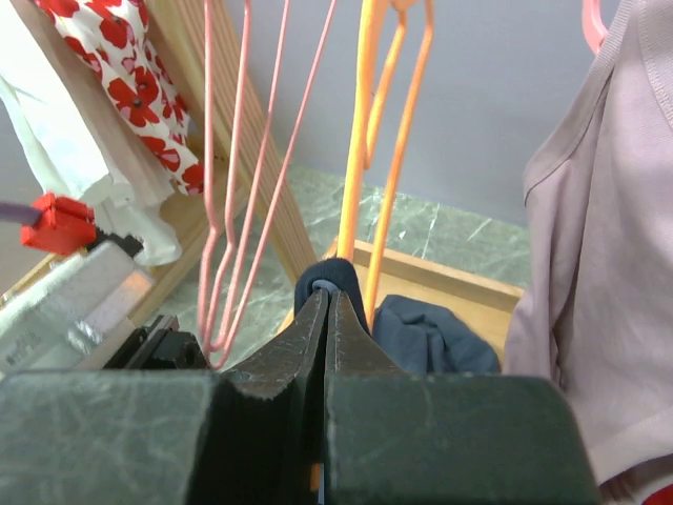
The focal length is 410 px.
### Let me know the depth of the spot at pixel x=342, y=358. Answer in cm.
Approximately 8.5 centimeters.

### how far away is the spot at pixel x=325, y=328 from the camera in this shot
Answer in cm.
The spot at pixel x=325, y=328 sits about 10.7 centimeters away.

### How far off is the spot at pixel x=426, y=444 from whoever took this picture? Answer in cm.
Approximately 3.0 centimeters.

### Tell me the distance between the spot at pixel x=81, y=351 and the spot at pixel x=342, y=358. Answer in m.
Somewhere around 0.096 meters.

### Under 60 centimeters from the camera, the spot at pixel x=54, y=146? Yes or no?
Yes

